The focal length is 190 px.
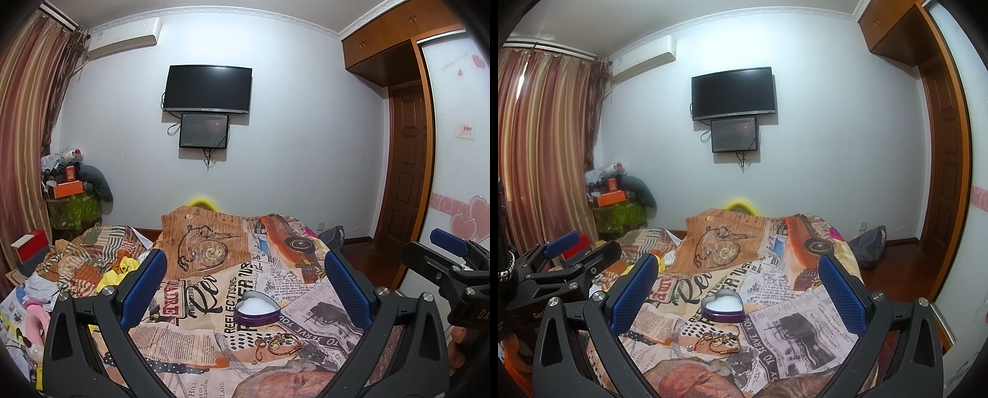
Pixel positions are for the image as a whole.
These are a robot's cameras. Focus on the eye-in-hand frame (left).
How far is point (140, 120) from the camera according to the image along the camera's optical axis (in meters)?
1.390

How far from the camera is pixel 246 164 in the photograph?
5.356ft

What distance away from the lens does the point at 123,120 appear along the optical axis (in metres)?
1.356

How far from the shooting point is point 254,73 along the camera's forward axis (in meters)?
1.453

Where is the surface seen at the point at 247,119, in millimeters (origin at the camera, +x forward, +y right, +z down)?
(1544, 11, -675)

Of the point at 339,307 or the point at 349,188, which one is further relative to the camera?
the point at 349,188

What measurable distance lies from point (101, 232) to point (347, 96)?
2.524m

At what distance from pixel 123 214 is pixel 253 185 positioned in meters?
1.295

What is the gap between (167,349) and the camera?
23.7cm

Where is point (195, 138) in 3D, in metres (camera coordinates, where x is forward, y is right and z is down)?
(1.444, -0.402, -0.482)

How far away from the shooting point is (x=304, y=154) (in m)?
1.692

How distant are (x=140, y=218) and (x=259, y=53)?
1.938 m

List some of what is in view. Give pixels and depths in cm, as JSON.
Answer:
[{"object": "newspaper-print bedspread", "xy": [215, 251], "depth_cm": 76.7}, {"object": "television", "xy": [208, 88], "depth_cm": 136.4}, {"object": "purple heart-shaped tin", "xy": [256, 311], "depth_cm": 36.0}]

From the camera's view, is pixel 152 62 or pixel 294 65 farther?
pixel 294 65

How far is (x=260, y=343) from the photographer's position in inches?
10.90

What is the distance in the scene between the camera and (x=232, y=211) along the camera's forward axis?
1714mm

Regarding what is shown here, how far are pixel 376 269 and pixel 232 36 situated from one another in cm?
272.9

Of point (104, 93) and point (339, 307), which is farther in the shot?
point (104, 93)
